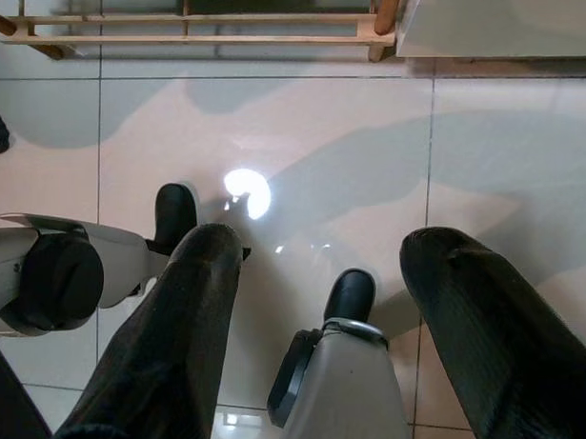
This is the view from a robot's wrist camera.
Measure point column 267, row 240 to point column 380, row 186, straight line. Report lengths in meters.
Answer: 0.209 meters
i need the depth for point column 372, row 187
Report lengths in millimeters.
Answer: Maybe 631 millimeters.
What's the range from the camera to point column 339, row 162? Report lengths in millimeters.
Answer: Approximately 637 millimeters.
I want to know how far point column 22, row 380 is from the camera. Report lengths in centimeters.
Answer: Somewhere near 71.3 centimeters.
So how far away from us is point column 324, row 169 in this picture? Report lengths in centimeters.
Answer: 64.1 centimeters, roughly.
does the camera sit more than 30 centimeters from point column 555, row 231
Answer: Yep
